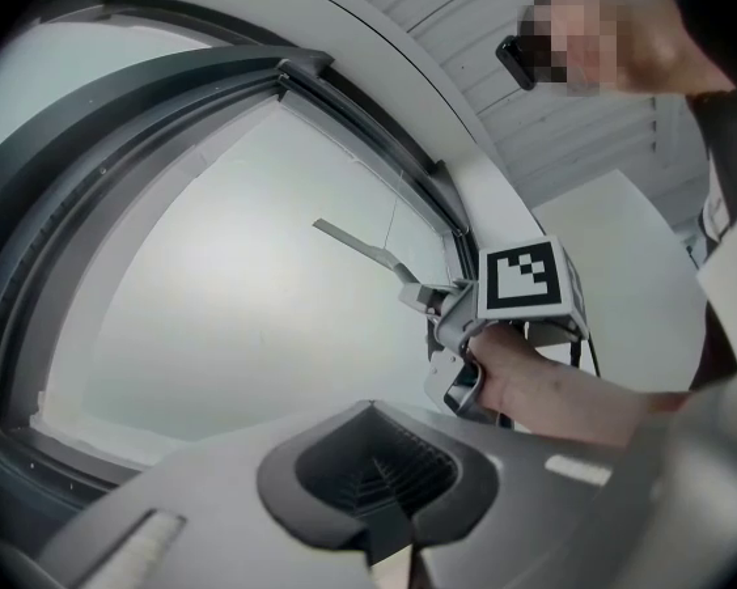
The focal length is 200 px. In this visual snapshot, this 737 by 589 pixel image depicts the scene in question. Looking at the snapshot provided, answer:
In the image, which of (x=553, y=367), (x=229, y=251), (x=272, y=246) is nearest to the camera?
(x=553, y=367)

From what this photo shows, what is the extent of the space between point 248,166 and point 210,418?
1.192 feet

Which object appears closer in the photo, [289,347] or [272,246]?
[289,347]

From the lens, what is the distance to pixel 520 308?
0.362 feet

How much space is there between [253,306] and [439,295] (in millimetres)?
209

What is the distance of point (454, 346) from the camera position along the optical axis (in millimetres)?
144

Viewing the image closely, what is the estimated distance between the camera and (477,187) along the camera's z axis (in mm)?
855

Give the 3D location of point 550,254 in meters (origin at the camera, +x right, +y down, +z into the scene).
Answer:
(0.126, -0.030, 0.107)

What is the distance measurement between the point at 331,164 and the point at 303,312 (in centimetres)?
39.1

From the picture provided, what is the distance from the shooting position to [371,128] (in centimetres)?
45.2

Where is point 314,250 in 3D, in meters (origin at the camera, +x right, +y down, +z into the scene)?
(-0.087, -0.072, 0.314)

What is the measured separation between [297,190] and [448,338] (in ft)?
1.159

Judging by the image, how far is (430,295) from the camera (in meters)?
0.194

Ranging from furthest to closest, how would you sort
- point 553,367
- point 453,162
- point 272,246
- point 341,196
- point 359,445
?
point 453,162 > point 341,196 > point 272,246 > point 553,367 > point 359,445

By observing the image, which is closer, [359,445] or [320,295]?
[359,445]

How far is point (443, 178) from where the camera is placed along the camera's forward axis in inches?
40.79

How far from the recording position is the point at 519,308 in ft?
0.364

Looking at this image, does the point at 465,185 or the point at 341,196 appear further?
the point at 465,185

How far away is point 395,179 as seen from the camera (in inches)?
23.04

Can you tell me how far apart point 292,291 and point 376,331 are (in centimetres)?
15.9

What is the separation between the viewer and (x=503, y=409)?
0.126 metres

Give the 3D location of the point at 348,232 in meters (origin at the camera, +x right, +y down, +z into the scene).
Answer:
(-0.040, -0.126, 0.391)

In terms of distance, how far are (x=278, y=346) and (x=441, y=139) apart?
1409 millimetres
